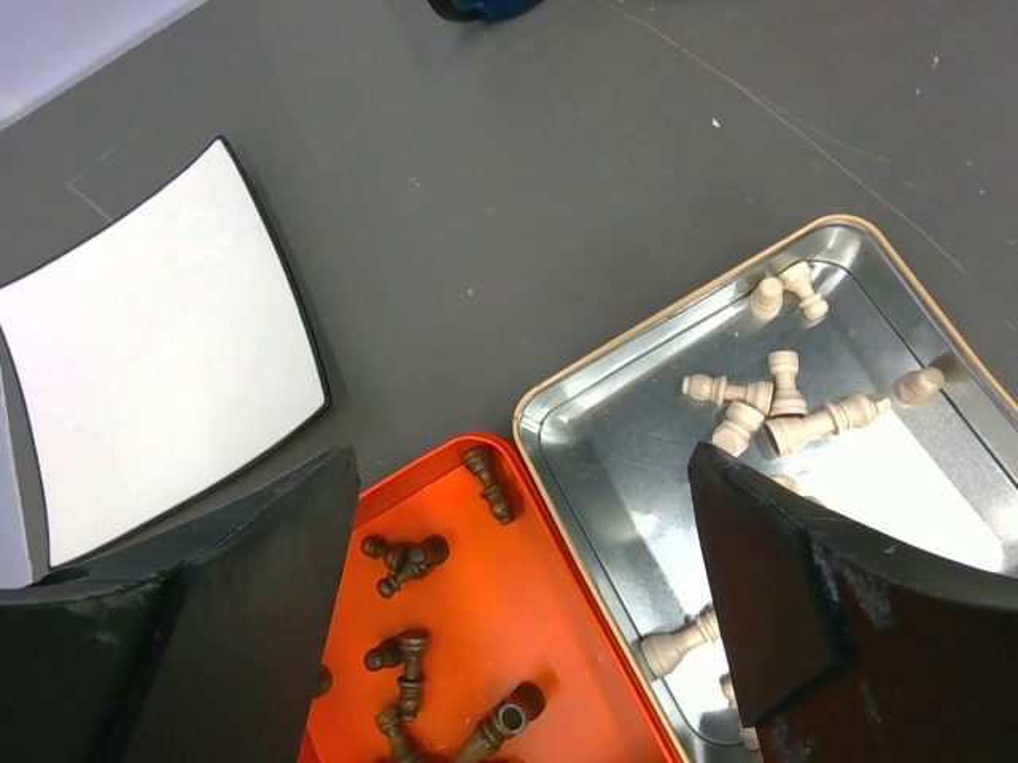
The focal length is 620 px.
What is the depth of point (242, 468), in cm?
36.6
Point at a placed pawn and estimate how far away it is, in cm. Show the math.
Location: (789, 404)
Edge pixels: (786, 350), (789, 415)
Size in the image = sqrt((789 - 786)**2 + (415 - 350)**2) = 65 px
True size ~ 3.2 cm
Distance from the camera = focal length * true size / size in the image = 620 * 3.2 / 65 = 30.5 cm
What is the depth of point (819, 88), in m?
0.338
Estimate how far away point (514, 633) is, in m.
0.319
